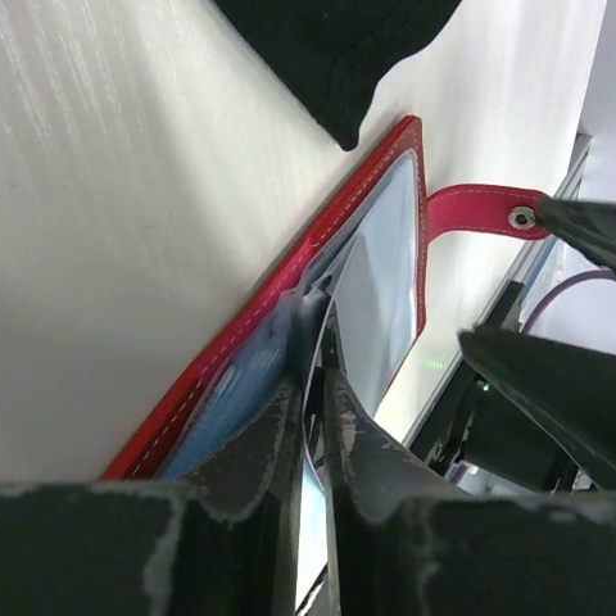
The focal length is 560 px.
Relative to the red card holder at (478, 208), is the camera's pointing error a rightward one?
no
To centre the red card holder at (478, 208) by extending the frame, which side should I extend, right or left?
right
